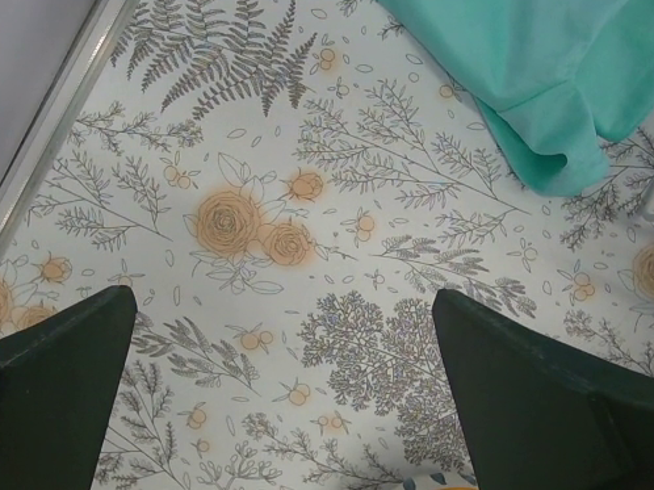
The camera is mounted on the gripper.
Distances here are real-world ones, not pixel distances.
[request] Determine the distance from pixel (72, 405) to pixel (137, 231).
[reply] 23.6 cm
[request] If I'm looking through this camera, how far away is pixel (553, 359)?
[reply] 9.6 cm
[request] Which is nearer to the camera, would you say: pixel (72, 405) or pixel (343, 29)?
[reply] Pixel (72, 405)
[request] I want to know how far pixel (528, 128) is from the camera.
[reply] 30.5 cm
